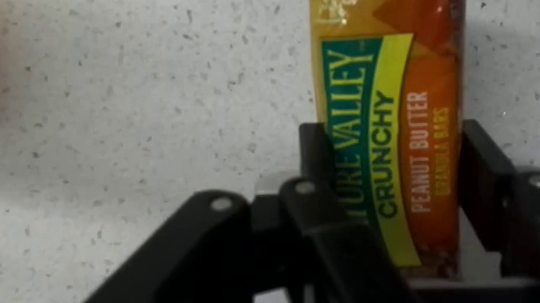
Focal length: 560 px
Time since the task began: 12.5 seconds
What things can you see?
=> A granola bar packet, a speckled surface and gripper fingers
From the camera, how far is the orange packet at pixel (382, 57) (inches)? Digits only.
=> 5.6
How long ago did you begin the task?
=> 12.5 seconds
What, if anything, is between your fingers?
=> A Nature Valley granola bar packet
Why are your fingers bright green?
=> My fingers are black, not bright green.
